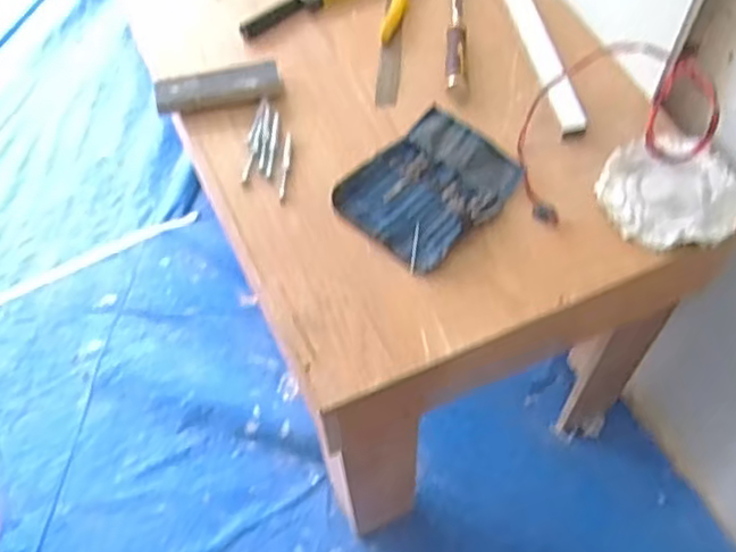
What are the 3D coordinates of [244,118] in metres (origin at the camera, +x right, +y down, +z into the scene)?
(-0.170, -0.215, 1.041)

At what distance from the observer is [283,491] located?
4.559 ft

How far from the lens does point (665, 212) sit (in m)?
0.93

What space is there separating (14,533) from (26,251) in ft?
2.13

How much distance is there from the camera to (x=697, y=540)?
4.279 feet

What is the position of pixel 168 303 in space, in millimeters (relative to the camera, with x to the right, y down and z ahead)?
(-432, 63, 1610)

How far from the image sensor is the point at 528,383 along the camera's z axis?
1480 mm

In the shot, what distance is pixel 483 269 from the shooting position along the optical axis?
884 mm

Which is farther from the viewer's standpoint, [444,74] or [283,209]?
[444,74]

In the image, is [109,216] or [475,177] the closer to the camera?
[475,177]

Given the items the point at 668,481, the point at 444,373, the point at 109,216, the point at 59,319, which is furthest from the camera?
the point at 109,216

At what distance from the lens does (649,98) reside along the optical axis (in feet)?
3.42

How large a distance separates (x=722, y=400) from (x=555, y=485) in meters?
0.34

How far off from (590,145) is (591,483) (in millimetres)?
688

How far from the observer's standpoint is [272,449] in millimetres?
1437

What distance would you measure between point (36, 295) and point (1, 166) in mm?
421

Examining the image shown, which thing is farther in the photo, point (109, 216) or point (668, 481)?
point (109, 216)

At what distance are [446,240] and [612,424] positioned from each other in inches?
29.37

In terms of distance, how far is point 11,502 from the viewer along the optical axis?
4.551ft

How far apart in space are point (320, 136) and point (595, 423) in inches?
32.23

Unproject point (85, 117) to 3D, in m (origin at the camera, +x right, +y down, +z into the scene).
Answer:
(-0.720, -0.400, 1.931)

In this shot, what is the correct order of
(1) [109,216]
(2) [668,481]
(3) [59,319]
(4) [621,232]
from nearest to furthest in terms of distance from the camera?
1. (4) [621,232]
2. (2) [668,481]
3. (3) [59,319]
4. (1) [109,216]

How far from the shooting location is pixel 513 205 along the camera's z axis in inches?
37.36
